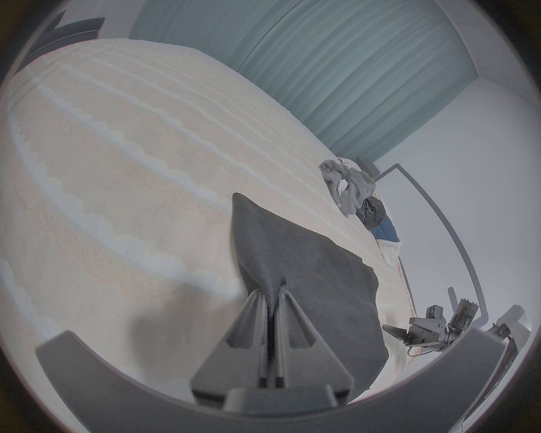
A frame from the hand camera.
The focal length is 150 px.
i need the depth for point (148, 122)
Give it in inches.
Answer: 4.7 inches.
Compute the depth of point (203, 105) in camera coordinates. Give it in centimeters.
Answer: 21.4 centimeters.
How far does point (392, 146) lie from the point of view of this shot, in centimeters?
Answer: 126.9 centimeters.
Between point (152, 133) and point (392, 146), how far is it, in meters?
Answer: 2.060 meters.
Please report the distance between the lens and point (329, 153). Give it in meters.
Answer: 0.987 meters.
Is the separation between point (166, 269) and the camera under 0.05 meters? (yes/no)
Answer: No.
